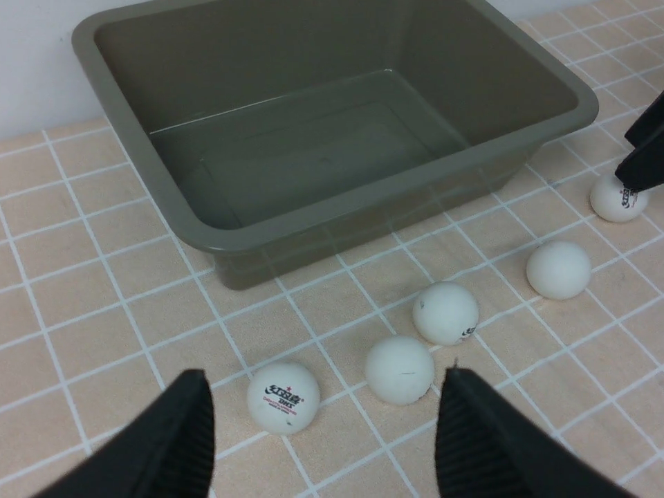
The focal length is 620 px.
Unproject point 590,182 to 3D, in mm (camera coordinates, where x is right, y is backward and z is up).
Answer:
(213, -526, 55)

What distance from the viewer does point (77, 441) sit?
0.32 metres

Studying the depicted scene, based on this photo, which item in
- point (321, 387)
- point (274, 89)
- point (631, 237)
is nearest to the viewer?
point (321, 387)

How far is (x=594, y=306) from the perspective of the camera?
0.43 m

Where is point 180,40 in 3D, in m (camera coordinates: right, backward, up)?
(-0.110, -0.455, 0.152)

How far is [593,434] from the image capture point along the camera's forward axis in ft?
1.21

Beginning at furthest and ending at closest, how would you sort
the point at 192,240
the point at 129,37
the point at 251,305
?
the point at 129,37, the point at 251,305, the point at 192,240

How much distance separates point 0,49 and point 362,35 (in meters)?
0.28

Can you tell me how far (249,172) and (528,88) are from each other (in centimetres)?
21.8

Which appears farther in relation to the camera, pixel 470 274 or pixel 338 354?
pixel 470 274

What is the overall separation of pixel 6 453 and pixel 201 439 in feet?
0.86

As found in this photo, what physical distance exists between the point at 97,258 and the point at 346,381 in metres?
0.18

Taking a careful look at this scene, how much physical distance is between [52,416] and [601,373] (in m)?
0.33

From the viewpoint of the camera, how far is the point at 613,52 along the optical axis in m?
0.68

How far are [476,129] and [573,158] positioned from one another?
0.09m

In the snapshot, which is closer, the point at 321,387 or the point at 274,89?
the point at 321,387

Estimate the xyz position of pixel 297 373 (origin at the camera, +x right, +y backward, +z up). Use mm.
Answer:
(-18, -326, -65)

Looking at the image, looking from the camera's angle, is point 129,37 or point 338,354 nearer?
point 338,354

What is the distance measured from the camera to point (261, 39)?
489mm

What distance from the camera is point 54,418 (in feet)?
1.07

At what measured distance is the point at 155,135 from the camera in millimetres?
488

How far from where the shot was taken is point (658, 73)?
0.66 metres

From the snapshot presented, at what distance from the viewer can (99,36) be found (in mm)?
419
